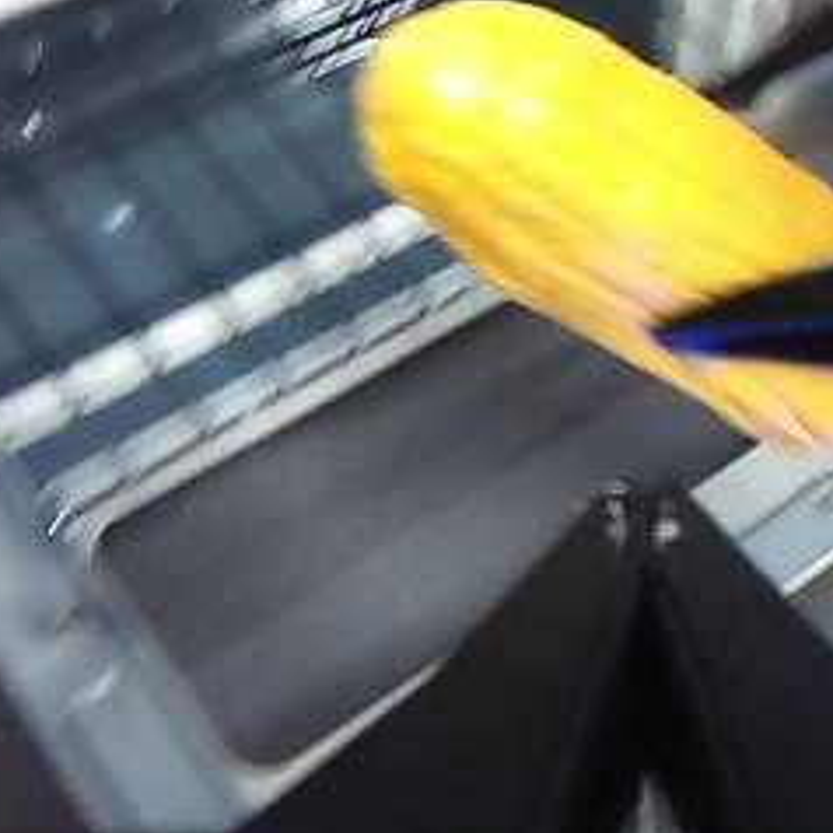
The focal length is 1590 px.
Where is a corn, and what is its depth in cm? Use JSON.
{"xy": [596, 190], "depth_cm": 26.0}
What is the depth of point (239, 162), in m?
0.540
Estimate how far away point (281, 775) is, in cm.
41.5
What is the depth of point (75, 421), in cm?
44.7
